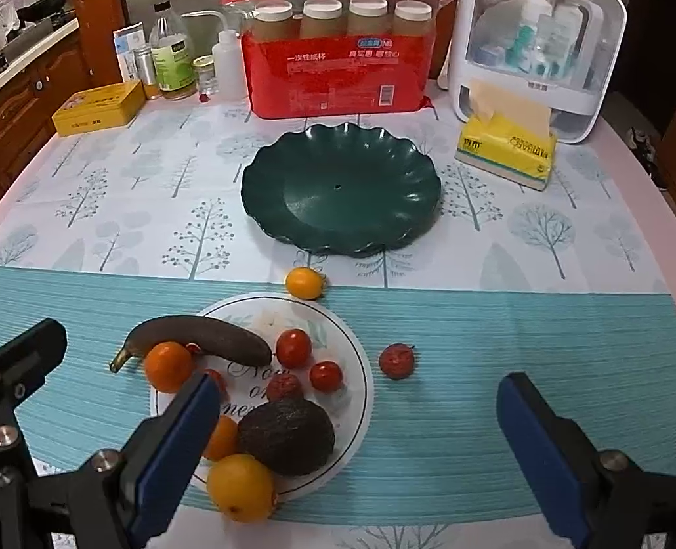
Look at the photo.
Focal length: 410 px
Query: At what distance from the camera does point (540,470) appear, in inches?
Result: Approximately 3.3 in.
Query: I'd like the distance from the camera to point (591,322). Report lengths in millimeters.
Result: Approximately 370 mm.
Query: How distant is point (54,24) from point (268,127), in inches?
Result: Approximately 67.9 in.
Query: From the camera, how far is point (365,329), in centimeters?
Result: Approximately 37.5 cm.
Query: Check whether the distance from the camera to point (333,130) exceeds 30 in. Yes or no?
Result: No.
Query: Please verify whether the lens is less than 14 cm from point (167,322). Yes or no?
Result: No.
